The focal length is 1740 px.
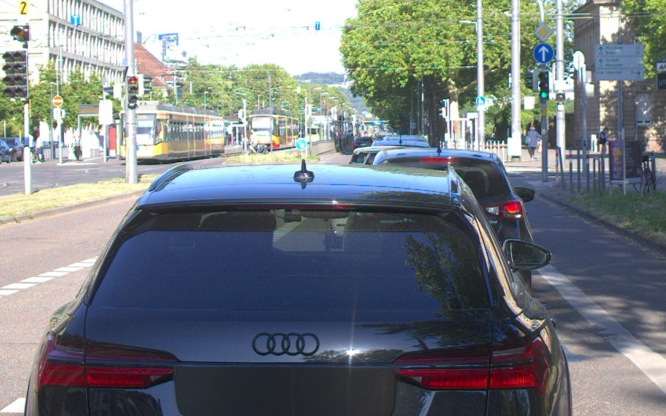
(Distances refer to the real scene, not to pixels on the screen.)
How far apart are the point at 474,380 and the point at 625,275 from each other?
602 inches

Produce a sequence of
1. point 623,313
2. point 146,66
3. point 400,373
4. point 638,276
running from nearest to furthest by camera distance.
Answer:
point 400,373 < point 623,313 < point 638,276 < point 146,66

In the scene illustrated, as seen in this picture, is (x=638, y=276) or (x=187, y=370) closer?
(x=187, y=370)

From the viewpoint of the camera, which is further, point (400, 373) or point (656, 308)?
point (656, 308)

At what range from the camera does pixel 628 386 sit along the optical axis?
11.1m

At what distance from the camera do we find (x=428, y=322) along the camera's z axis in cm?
521

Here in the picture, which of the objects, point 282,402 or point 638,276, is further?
point 638,276

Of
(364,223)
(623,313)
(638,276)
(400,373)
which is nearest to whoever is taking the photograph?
(400,373)

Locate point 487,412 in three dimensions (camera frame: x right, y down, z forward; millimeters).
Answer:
(459, 604, 5162)

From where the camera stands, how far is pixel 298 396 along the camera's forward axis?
17.1ft

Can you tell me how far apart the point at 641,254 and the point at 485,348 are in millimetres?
18682

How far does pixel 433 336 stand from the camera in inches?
209

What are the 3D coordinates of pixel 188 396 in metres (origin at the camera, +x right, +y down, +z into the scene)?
(-0.43, 0.56, 5.25)

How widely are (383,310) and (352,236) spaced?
0.49 metres

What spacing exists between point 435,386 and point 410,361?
0.35ft

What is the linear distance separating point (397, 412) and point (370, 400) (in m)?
0.12

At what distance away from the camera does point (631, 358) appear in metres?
12.5

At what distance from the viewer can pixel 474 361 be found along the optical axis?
5.20m

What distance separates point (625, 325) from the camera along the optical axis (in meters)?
14.9

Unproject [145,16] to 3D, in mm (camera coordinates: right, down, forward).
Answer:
(-5417, -5510, 50376)

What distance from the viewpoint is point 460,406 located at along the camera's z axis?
206 inches

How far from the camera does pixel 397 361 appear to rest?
17.0 ft

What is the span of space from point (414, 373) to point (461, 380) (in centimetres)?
15
